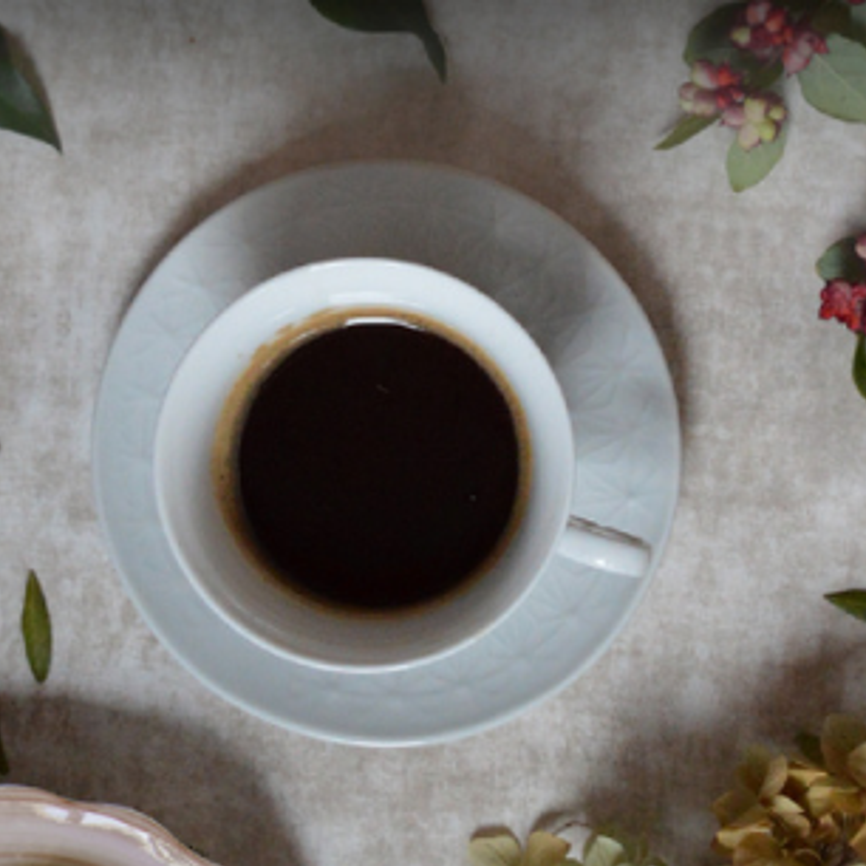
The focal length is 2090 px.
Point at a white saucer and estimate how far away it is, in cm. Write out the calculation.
Position in the image: (558, 326)
Edges: (372, 162), (434, 740)
Apparent size = sqrt((434 - 372)^2 + (740 - 162)^2) = 581 px
Actual size ≈ 14.9 cm
Distance = focal length * actual size / apparent size = 2090 * 14.9 / 581 = 53.6 cm
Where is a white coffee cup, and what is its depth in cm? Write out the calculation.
Position in the image: (247, 366)
Edges: (162, 406), (649, 553)
Apparent size = sqrt((649 - 162)^2 + (553 - 406)^2) = 509 px
Actual size ≈ 12.5 cm
Distance = focal length * actual size / apparent size = 2090 * 12.5 / 509 = 51.3 cm
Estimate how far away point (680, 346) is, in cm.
55.6
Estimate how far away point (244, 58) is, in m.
0.561
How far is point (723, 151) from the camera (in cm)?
55.6
